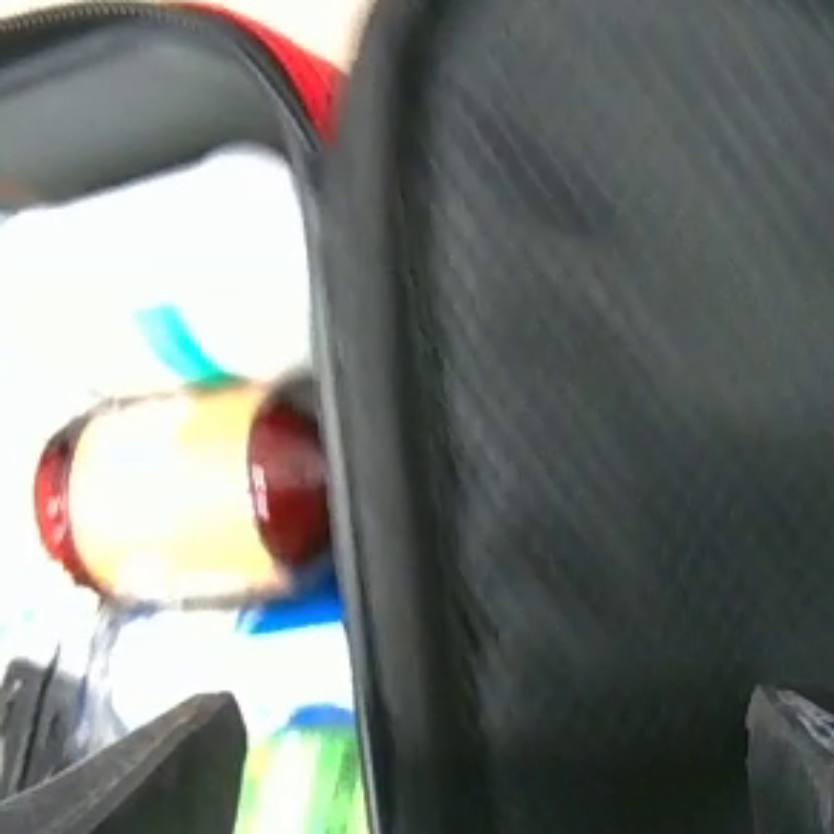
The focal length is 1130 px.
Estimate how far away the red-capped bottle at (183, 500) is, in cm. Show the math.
Physical size: about 4.3 cm
Endpoints: (166, 392), (200, 604)
Size in pixels = sqrt((200 - 166)^2 + (604 - 392)^2) = 215 px
Depth = focal length * physical size / size in pixels = 1130 * 4.3 / 215 = 22.6 cm
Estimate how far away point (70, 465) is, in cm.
23.3
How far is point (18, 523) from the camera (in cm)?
27.1
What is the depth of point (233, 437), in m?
0.215
